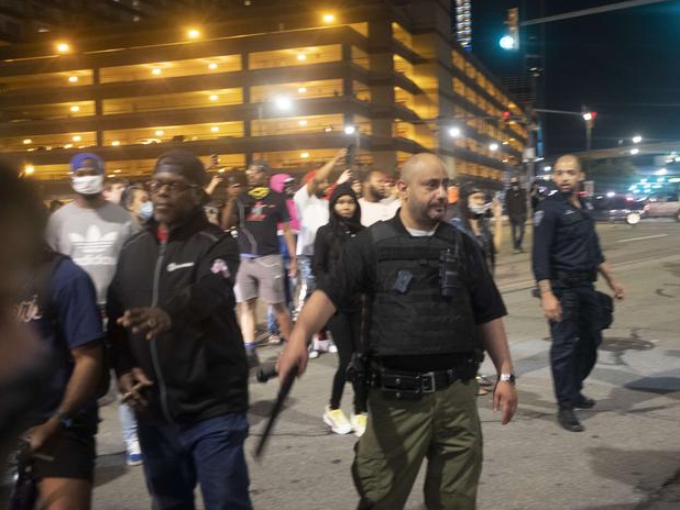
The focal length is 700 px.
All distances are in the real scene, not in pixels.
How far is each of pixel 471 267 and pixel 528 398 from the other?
11.1 feet

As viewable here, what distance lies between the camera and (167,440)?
2940 mm

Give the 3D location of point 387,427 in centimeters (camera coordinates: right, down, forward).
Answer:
(21, 74, 304)

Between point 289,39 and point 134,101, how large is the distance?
17.0m

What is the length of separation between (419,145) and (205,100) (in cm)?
2337

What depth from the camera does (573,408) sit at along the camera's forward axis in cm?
548

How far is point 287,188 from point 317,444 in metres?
4.25

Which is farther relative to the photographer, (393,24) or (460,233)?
(393,24)

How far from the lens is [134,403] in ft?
9.41

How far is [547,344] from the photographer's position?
8.24m

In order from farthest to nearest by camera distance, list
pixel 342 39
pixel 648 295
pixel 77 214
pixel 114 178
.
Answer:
pixel 342 39, pixel 648 295, pixel 114 178, pixel 77 214

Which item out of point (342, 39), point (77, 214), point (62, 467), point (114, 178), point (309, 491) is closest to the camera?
point (62, 467)

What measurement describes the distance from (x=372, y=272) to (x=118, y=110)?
232 feet

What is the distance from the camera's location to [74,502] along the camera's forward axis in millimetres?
2621

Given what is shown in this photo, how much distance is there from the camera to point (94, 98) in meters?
67.3

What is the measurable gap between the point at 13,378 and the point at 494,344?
8.35 ft

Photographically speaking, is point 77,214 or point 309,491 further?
point 77,214

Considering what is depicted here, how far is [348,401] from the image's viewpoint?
619 centimetres

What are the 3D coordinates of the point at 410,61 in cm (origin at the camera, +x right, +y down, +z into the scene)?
(764, -2091, 7595)

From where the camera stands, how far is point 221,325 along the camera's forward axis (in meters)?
3.00

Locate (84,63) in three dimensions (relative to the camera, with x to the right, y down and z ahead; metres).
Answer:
(-24.80, -18.61, 68.33)

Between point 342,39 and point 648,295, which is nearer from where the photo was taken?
point 648,295

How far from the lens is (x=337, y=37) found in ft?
199
